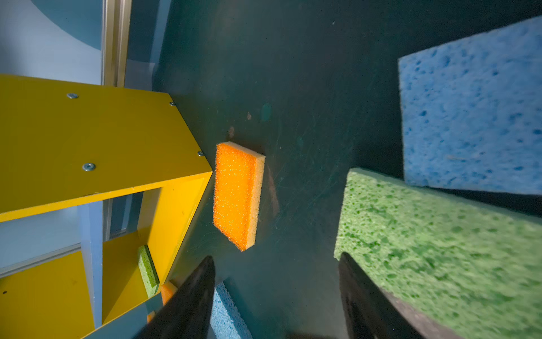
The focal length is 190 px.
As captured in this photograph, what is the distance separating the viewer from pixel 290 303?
220 millimetres

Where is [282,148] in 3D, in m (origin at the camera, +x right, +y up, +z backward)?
(0.012, 0.009, -0.203)

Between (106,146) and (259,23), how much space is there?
23.2 centimetres

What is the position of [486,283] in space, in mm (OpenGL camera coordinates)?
(113, -63, -101)

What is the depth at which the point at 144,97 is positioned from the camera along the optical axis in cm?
33.7

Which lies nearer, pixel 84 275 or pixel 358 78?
pixel 358 78

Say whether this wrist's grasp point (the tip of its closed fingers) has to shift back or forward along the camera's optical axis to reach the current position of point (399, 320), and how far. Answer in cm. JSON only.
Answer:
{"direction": "back", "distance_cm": 3.5}

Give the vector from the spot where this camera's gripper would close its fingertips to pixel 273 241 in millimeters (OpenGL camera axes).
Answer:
(3, -44, -133)

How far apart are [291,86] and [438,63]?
0.111m

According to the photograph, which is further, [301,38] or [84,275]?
[84,275]

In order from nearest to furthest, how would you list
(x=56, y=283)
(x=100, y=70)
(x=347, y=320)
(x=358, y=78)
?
(x=347, y=320) → (x=358, y=78) → (x=100, y=70) → (x=56, y=283)

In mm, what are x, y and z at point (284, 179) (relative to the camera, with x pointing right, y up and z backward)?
(14, -23, -206)

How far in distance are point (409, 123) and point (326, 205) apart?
91 millimetres

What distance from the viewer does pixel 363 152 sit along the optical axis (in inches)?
5.96

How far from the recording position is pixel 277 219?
22.0 centimetres

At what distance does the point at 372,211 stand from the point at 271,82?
148 millimetres

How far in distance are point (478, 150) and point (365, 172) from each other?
0.059 m

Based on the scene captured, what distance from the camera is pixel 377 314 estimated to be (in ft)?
0.201

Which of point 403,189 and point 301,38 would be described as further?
point 301,38

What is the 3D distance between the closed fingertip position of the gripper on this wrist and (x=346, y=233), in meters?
0.080

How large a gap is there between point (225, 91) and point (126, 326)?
90.2 cm

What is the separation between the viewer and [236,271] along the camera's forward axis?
0.942 feet

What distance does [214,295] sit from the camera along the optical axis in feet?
1.010

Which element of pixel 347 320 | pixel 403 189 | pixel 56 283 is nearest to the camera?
pixel 347 320

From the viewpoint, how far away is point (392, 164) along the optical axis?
0.460 ft

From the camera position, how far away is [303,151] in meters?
0.187

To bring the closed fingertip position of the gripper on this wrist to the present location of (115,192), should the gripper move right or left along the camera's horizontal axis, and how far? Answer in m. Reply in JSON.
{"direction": "left", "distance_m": 0.174}
